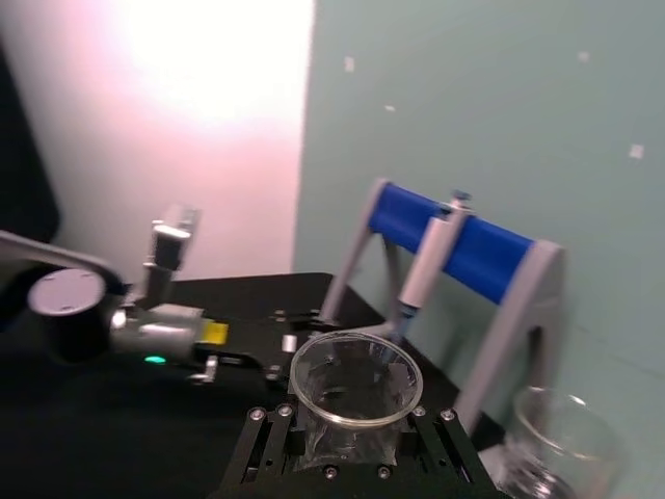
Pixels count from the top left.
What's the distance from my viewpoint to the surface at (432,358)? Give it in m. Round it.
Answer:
The depth is 0.65 m.
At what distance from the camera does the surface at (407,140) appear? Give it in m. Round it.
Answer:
0.69 m from the camera.
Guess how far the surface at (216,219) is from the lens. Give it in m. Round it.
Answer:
1.08 m or so.
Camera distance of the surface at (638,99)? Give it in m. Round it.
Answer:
Maybe 0.37 m.
